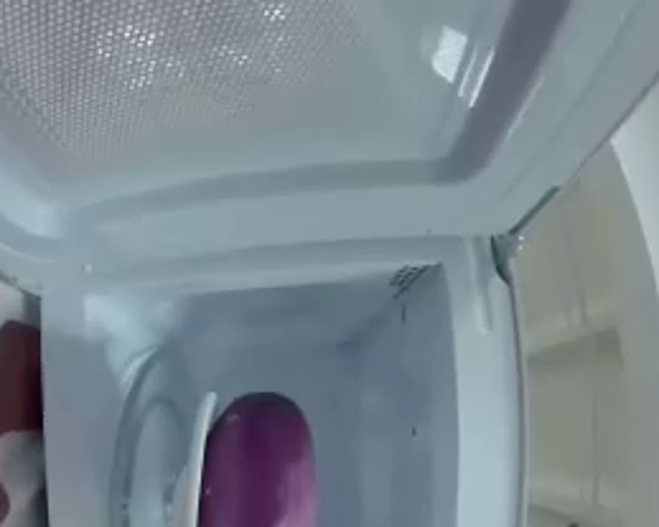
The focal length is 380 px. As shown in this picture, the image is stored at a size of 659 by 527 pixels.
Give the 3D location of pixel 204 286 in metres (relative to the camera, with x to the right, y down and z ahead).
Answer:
(-0.062, 0.010, 0.193)

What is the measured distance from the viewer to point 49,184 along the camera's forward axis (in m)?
0.12

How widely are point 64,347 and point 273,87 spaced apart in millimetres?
153

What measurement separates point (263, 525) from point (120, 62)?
149mm

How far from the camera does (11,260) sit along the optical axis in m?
0.14

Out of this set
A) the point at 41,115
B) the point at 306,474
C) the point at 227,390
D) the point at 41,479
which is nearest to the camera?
the point at 41,115

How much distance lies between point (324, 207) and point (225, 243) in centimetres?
4.5

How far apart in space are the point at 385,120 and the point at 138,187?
85mm

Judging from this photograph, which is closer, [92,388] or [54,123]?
[54,123]

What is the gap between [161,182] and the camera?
5.33 inches

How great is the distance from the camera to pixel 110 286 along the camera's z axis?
0.17 meters

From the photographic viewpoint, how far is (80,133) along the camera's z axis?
106mm

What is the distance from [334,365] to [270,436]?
11.50 inches

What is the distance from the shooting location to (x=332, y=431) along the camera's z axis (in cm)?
39.1

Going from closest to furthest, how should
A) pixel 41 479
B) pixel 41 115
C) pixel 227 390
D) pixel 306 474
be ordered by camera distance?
pixel 41 115 < pixel 306 474 < pixel 41 479 < pixel 227 390

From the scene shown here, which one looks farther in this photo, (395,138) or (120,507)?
(120,507)

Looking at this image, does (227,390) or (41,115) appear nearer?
(41,115)

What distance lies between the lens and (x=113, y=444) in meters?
0.17

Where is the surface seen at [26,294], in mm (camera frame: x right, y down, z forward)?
(-173, 6, 183)

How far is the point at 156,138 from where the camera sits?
0.12 meters

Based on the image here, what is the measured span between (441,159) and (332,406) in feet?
1.04

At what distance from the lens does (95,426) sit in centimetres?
15.7

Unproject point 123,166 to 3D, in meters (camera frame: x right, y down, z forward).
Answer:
(-0.066, -0.037, 0.124)
